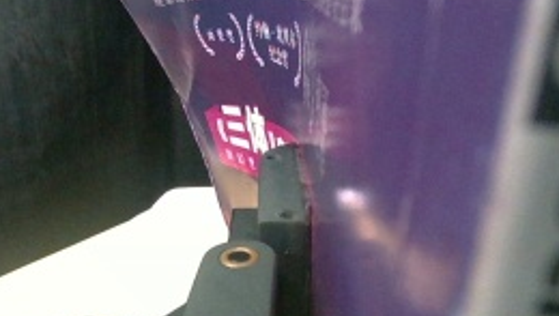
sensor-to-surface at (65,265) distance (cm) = 54.9
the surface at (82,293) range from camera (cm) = 50.0
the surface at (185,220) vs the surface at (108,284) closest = surface at (108,284)
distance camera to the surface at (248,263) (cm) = 7.7
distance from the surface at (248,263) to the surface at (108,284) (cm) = 48.8
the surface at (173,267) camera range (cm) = 54.6
